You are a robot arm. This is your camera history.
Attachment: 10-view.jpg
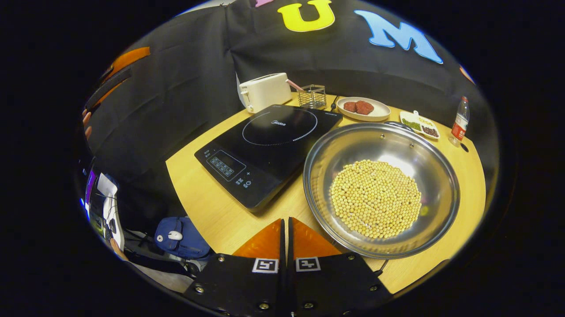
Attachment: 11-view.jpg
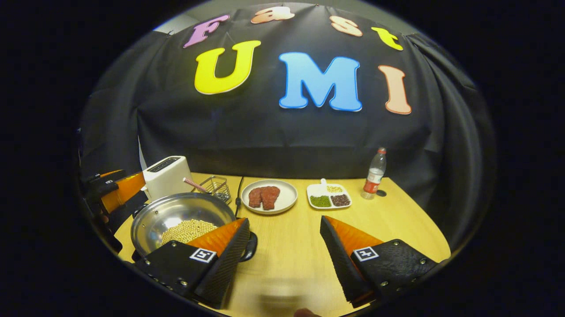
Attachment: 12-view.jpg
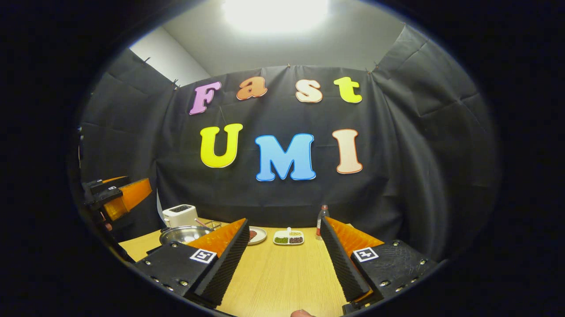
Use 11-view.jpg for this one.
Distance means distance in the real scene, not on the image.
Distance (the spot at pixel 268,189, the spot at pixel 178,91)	30 inches
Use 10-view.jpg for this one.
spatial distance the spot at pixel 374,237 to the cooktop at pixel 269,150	10 inches
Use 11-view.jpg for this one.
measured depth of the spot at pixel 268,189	21 inches
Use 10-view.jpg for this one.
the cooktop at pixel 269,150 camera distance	11 inches
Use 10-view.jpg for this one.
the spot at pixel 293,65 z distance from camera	25 inches
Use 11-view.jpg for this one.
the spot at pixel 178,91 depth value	20 inches
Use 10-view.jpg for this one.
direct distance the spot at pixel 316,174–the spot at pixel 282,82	20 inches
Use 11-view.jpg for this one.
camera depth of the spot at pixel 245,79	19 inches
